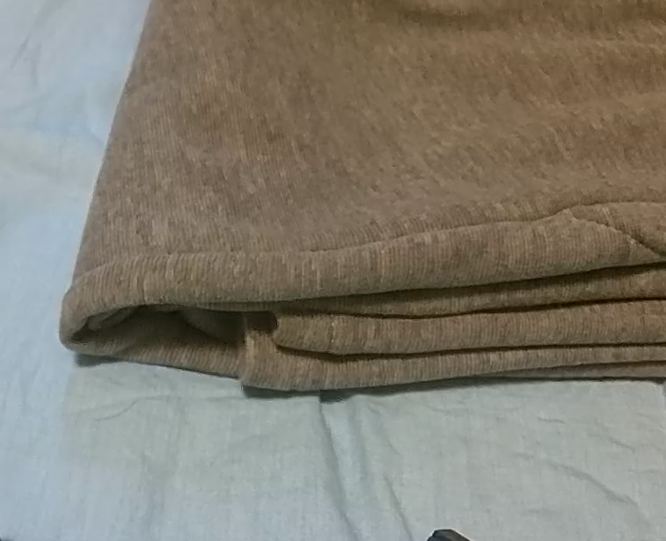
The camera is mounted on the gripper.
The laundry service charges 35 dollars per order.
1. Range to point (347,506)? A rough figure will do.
16 centimeters
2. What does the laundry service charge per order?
35 dollars.
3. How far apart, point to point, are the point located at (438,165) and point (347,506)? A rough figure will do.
11 centimeters
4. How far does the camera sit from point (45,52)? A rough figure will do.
29 centimeters
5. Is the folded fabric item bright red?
No, it is brown.
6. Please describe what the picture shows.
The picture shows a folded brown knit textile resting on a wrinkled, pale blue cloth, with a small dark object partly visible at the bottom edge.
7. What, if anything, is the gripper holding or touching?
Nothing visible.
